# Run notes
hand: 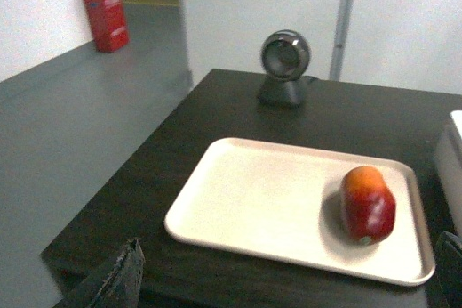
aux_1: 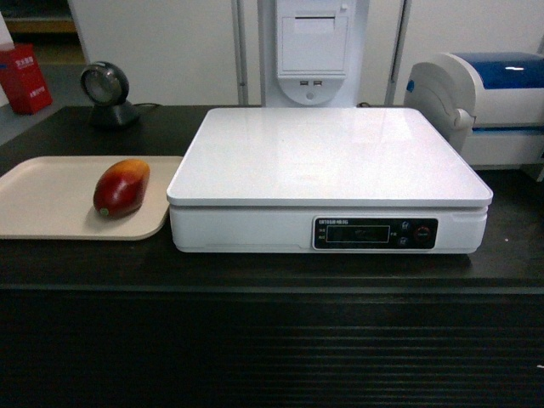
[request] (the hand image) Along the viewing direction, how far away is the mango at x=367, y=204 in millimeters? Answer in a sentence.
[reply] The distance between the camera and the mango at x=367, y=204 comes out to 385 mm.
